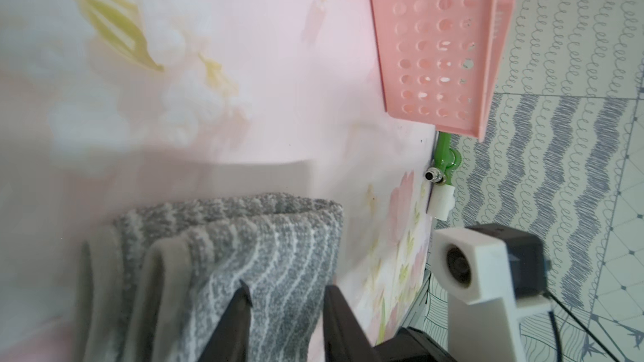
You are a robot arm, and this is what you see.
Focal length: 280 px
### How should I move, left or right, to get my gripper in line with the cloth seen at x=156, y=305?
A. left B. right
A

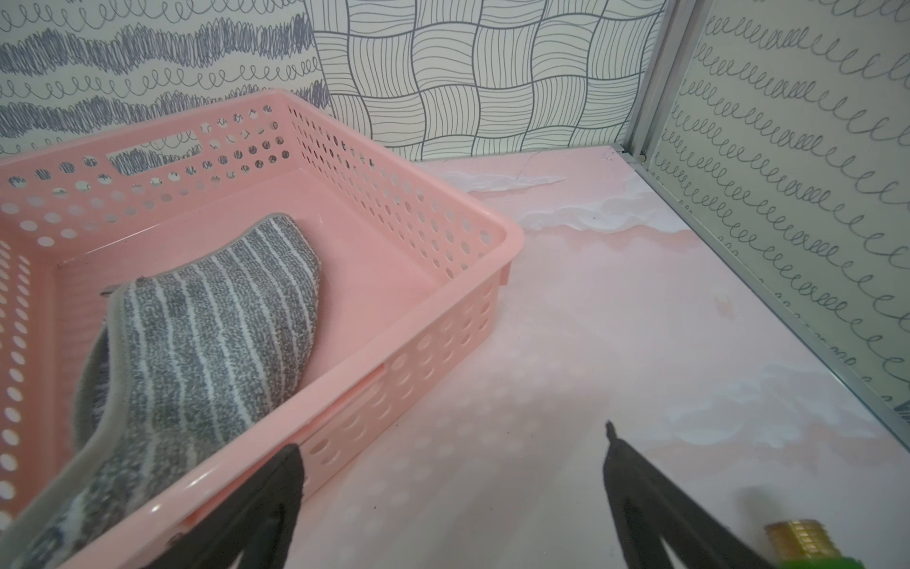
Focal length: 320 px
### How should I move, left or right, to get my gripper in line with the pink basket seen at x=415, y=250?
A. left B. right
A

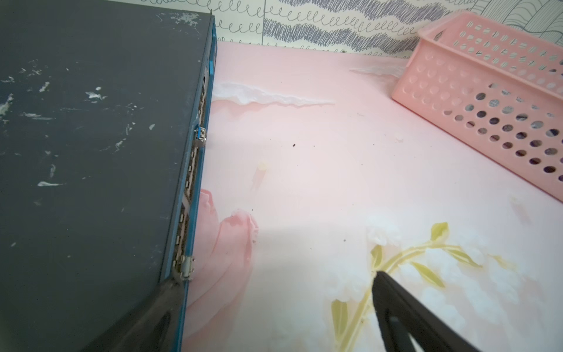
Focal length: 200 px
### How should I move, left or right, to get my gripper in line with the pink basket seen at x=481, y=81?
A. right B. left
A

